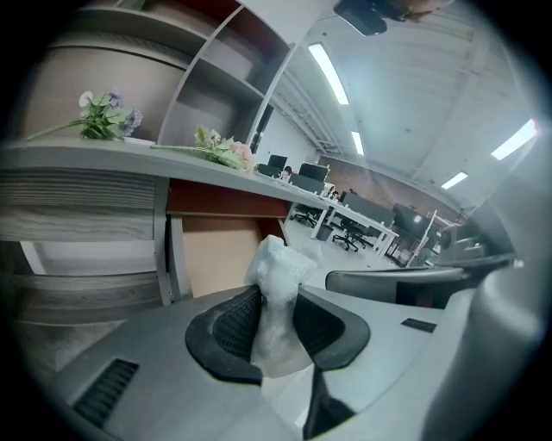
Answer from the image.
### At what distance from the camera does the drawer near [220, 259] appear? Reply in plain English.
I'd estimate 20.0 centimeters.

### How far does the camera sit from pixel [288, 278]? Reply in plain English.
I'd say 9.1 centimeters.

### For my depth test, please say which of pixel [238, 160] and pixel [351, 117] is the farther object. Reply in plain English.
Pixel [351, 117] is farther.

